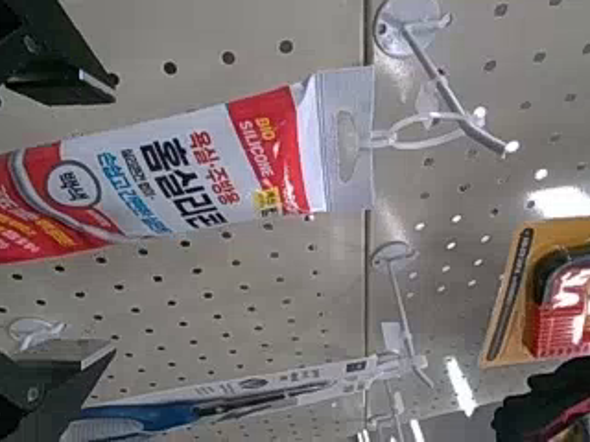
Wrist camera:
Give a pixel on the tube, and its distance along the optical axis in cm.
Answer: x=181, y=175, 12.2 cm
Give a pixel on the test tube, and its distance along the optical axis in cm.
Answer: test tube not found
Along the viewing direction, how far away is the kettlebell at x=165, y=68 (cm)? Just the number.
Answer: no kettlebell visible
